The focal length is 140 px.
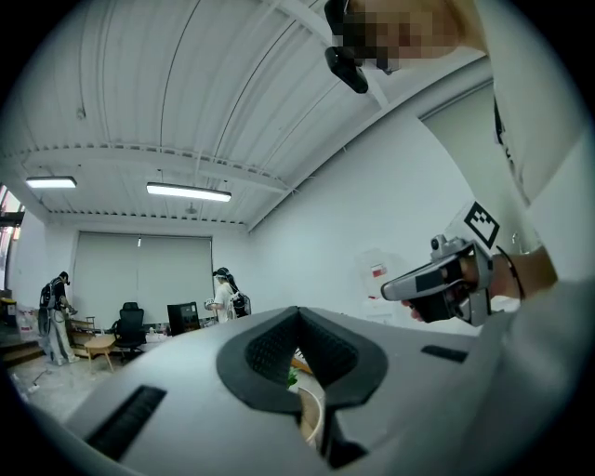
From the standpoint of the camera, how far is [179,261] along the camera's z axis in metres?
2.811

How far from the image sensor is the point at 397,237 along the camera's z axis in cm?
132.0

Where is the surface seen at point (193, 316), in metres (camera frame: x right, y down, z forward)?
(-1.911, 1.445, 2.037)

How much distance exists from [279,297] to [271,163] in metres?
2.623

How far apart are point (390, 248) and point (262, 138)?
208.0 cm

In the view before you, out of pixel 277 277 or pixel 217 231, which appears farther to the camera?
pixel 217 231

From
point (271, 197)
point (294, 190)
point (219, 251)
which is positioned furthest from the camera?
point (219, 251)

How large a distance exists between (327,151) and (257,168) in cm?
112.4

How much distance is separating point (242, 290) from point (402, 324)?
11.426ft

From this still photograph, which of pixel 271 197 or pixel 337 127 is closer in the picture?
pixel 337 127

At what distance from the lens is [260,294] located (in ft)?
11.541

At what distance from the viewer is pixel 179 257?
9.318ft

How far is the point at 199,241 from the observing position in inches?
129.39

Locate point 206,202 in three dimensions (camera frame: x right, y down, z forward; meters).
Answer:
(-1.900, -0.755, 2.592)

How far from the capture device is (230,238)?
368.8 cm

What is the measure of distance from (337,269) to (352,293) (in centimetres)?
38.8

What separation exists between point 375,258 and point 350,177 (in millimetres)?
1153

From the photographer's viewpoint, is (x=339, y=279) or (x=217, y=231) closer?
(x=339, y=279)

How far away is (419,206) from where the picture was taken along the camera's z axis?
1143 millimetres

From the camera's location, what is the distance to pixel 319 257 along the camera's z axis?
6.985 feet

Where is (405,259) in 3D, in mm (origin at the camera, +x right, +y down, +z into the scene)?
(1120, 225, 1240)

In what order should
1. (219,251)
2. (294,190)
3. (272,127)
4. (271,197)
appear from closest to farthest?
(272,127) < (294,190) < (271,197) < (219,251)

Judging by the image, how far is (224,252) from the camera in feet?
11.478
